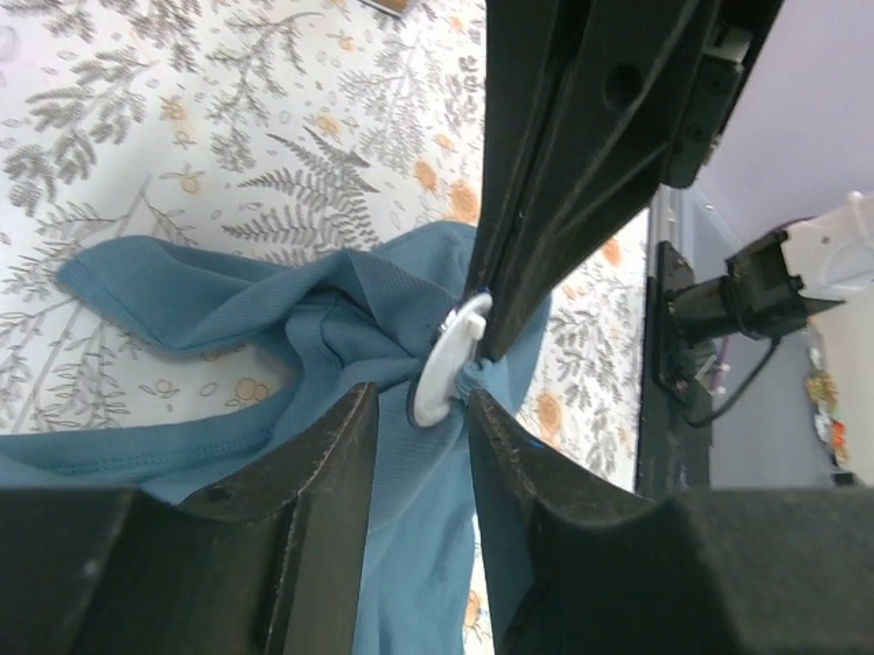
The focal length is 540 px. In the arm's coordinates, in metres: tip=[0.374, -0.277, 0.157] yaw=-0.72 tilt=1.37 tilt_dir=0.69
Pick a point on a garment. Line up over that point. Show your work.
Garment: at (353, 317)
Where the gripper would land: (239, 468)
Gap right in the image ≈ 0.026 m
Gap up in the image ≈ 0.066 m
Image right, in the arm's axes = (cos(yaw), sin(yaw)) = (cos(-0.72), sin(-0.72)) = (0.752, -0.659)
Image up, in the arm's axes = (-sin(yaw), cos(yaw)) = (0.659, 0.752)
Move = gap right * image right + gap up * image up = 0.026 * (0.752, -0.659) + 0.066 * (0.659, 0.752) = (0.063, 0.032) m
Goal = tip + move = (0.374, -0.277) + (0.063, 0.032) = (0.437, -0.245) m
Distance to move = sqrt(0.063^2 + 0.032^2) = 0.071 m
Already lined up (within 0.02 m)? 0.071 >= 0.02, so no
